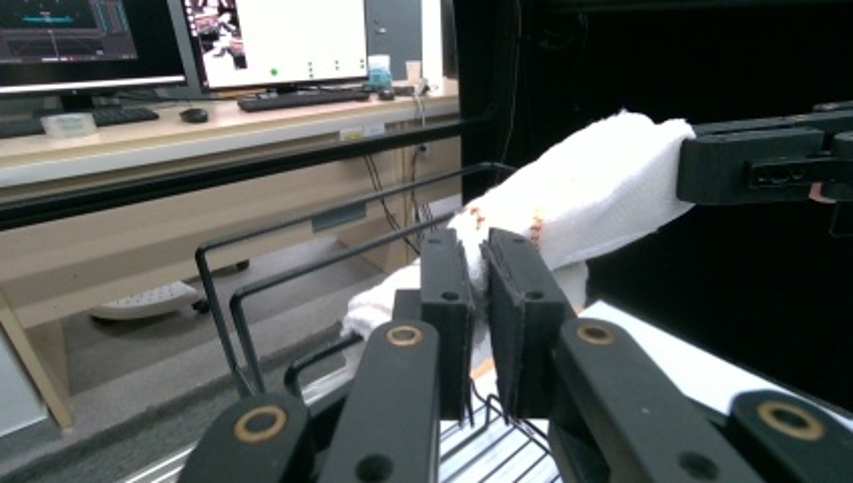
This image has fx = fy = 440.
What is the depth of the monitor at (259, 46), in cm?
149.8
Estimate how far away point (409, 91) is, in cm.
166.5
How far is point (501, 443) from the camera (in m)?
0.41
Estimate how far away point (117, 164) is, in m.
1.03
